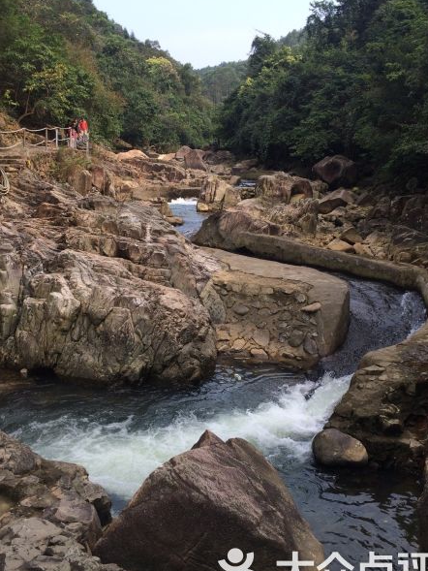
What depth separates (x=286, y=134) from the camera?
34.8 metres

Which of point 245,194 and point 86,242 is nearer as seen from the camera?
point 86,242

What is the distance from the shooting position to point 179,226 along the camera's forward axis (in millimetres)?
20999

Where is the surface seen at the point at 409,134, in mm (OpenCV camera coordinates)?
(7042, -5455, 19096)

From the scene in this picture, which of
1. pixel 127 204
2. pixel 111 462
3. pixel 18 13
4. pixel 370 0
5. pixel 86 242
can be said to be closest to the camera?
pixel 111 462

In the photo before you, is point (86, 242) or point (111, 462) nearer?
point (111, 462)

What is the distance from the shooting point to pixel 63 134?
2427cm

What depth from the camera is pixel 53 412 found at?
845 centimetres

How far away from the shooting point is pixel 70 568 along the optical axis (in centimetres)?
393

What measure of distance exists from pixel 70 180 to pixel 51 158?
3.72 feet

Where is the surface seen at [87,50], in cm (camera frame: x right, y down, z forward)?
(-824, -1527, 3413)

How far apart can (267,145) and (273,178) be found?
12986 millimetres

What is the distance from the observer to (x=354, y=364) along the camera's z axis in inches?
419

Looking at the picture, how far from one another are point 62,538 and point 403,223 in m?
17.3

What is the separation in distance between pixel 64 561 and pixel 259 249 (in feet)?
44.7

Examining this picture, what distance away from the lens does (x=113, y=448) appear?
7543 millimetres

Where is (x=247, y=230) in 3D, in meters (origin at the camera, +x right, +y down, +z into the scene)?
(1.11, -1.83, 17.47)

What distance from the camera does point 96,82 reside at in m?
28.3

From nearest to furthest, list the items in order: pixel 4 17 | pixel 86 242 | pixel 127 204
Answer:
pixel 86 242 < pixel 127 204 < pixel 4 17

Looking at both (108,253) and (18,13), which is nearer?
(108,253)

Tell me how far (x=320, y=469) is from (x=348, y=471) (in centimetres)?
38

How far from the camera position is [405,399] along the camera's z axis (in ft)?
26.2

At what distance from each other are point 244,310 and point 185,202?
16.8m
